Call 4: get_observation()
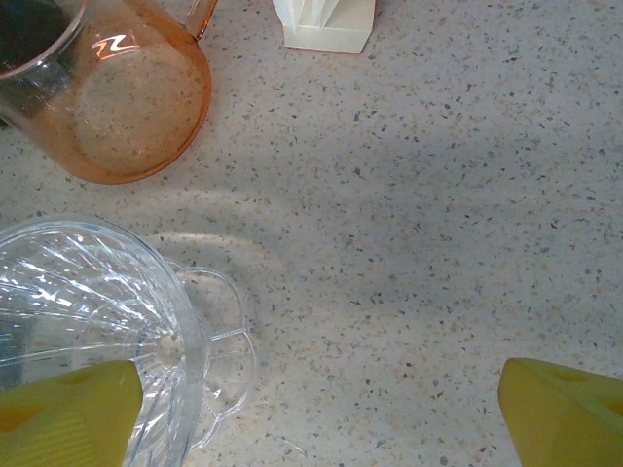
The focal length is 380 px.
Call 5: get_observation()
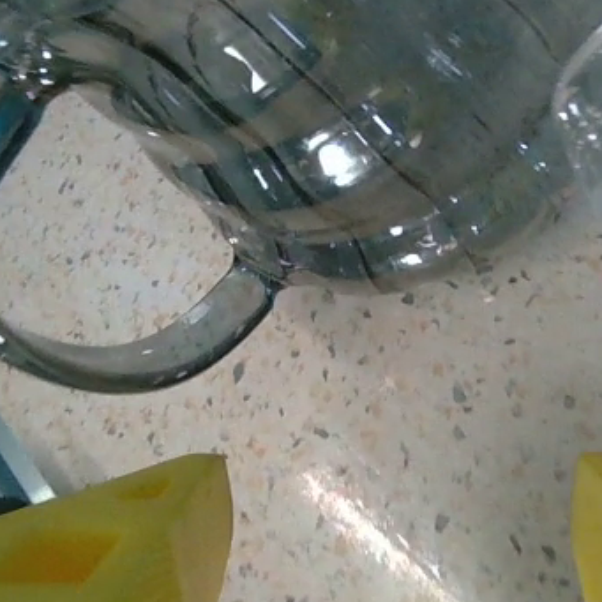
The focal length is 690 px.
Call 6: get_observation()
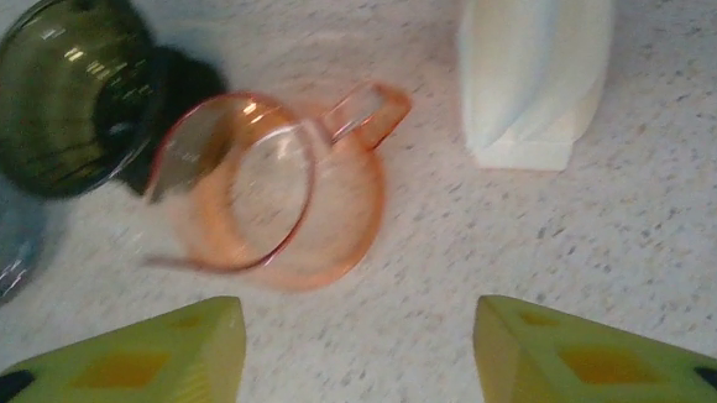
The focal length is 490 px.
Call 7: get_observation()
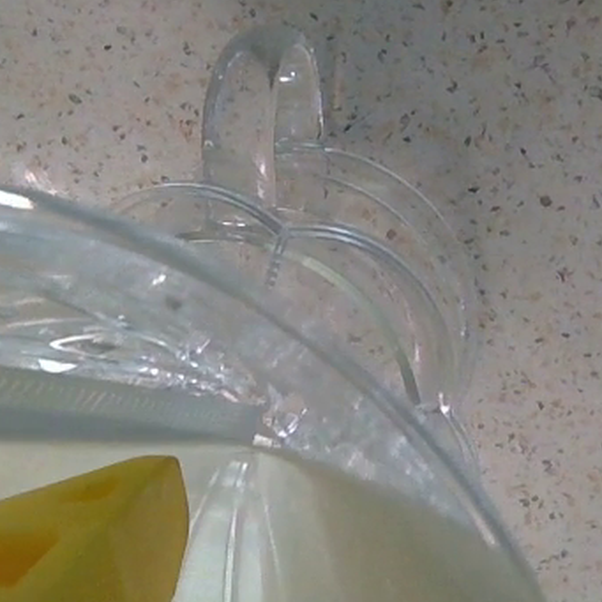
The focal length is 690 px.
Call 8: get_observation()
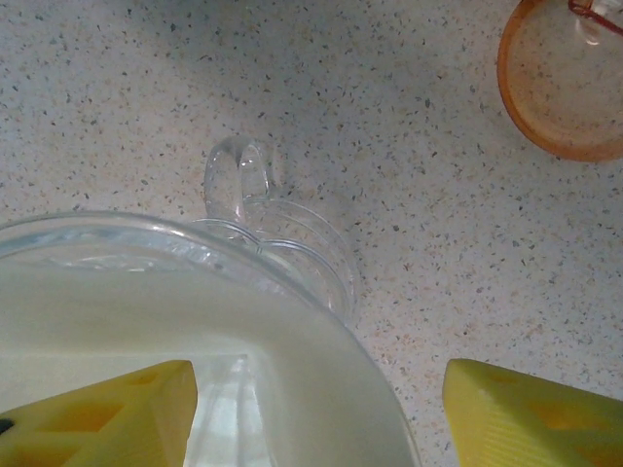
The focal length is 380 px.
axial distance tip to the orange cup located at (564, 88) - 0.163 metres
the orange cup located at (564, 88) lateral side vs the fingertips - right
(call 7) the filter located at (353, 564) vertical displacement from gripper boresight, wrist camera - 0.125 metres down
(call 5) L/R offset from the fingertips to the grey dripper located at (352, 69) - 0.007 metres to the left
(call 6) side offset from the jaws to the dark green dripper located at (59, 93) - 0.164 metres to the left
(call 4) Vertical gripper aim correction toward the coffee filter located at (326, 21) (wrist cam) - up
